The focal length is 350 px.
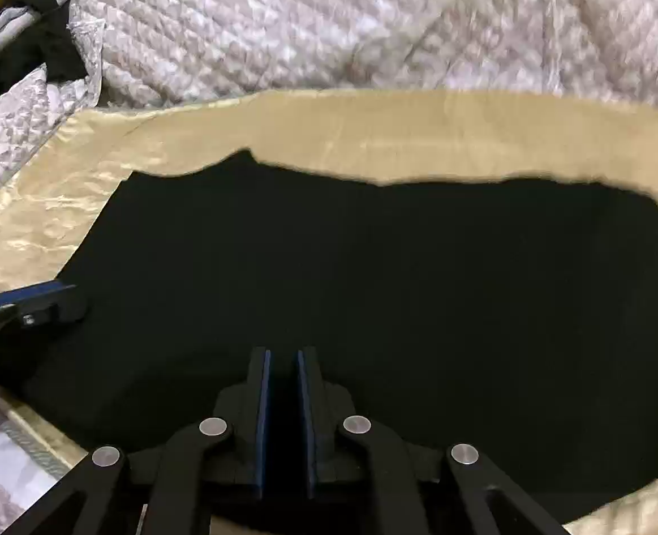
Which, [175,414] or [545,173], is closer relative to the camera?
[175,414]

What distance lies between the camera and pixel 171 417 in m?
0.118

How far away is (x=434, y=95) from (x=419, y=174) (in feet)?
0.627

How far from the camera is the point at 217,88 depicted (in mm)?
469

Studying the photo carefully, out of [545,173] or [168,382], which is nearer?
[168,382]

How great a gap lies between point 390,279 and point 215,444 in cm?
10.5

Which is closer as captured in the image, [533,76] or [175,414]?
[175,414]

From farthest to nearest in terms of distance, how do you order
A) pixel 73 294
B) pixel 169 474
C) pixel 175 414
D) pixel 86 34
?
pixel 86 34
pixel 73 294
pixel 175 414
pixel 169 474

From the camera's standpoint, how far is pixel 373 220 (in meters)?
0.183

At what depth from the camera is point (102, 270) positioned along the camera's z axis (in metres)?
0.185

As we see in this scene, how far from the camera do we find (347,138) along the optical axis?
291 mm

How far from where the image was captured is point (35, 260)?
23.3 centimetres

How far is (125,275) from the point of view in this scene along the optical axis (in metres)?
0.178

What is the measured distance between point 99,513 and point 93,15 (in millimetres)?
748

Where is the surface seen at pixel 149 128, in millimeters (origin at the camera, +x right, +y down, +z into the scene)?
(-248, -199, 415)

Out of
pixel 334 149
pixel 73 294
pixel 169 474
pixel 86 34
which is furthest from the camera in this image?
pixel 86 34

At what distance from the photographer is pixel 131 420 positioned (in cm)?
11.7

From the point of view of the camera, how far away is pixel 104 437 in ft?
0.362

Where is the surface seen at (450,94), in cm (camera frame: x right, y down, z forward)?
(14.8, -20.0, 35.5)

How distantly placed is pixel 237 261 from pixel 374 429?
12.1cm

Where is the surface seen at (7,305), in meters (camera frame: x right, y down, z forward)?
(-0.141, 0.017, 0.104)

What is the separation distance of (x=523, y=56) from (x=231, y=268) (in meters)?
0.489

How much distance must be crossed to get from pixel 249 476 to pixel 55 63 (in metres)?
0.719
